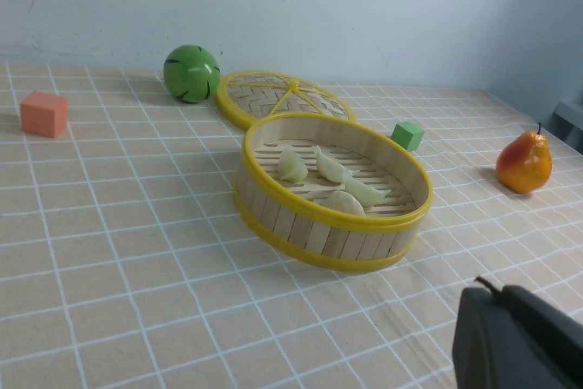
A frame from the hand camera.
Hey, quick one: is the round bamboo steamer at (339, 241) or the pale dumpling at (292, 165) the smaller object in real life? pale dumpling
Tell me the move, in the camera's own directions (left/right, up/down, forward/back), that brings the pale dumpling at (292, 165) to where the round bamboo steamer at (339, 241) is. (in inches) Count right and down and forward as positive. (1.9, 3.1, -2.6)
